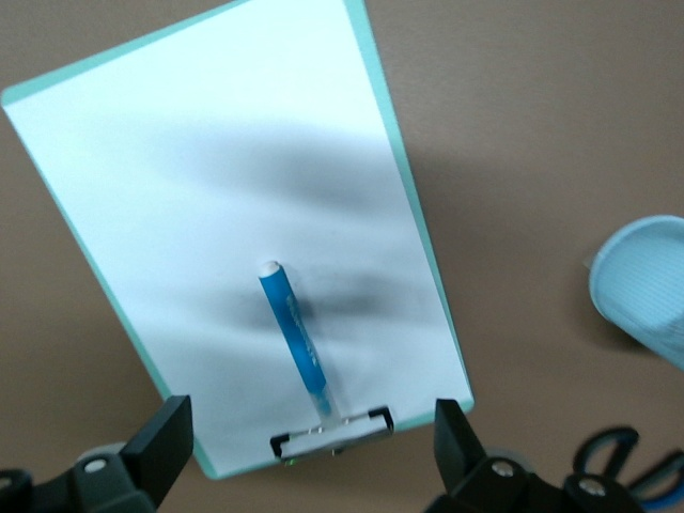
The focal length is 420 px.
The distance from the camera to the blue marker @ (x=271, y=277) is 268 millimeters.
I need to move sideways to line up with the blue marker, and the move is 35 millimeters left.
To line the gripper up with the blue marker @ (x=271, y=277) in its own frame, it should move 35 millimeters left and 35 millimeters up.
